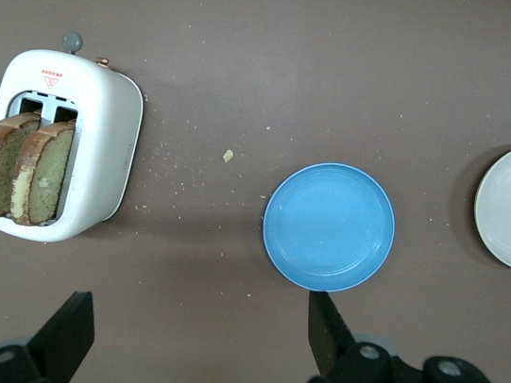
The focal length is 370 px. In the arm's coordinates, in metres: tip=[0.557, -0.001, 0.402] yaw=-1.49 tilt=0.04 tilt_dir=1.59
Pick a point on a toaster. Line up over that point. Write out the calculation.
Toaster: at (69, 86)
Going straight down, the gripper lands at: (228, 177)
Gap right in the image ≈ -0.171 m
Gap up in the image ≈ 0.128 m
Image right, in the arm's axes = (cos(yaw), sin(yaw)) = (cos(-1.49), sin(-1.49)) = (0.081, -0.997)
Image up, in the arm's axes = (-sin(yaw), cos(yaw)) = (0.997, 0.081)
Move = gap right · image right + gap up · image up = -0.171 · (0.081, -0.997) + 0.128 · (0.997, 0.081) = (0.114, 0.181) m
New position = tip + move = (0.557, -0.001) + (0.114, 0.181) = (0.671, 0.180) m
Distance to move = √(0.114² + 0.181²) = 0.214 m
Lined up before the move (within 0.02 m)? 0.214 ≥ 0.02, so no
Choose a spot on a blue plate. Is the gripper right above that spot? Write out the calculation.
Blue plate: at (330, 215)
Going straight down, the gripper lands at: (228, 177)
Gap right in the image ≈ 0.157 m
Gap up in the image ≈ -0.062 m
Image right, in the arm's axes = (cos(yaw), sin(yaw)) = (cos(-1.49), sin(-1.49)) = (0.081, -0.997)
Image up, in the arm's axes = (-sin(yaw), cos(yaw)) = (0.997, 0.081)
Move = gap right · image right + gap up · image up = 0.157 · (0.081, -0.997) + (-0.062) · (0.997, 0.081) = (-0.049, -0.162) m
New position = tip + move = (0.557, -0.001) + (-0.049, -0.162) = (0.508, -0.163) m
Distance to move = √((-0.049)² + (-0.162)²) = 0.169 m
Lined up (within 0.02 m)? 0.169 ≥ 0.02, so no
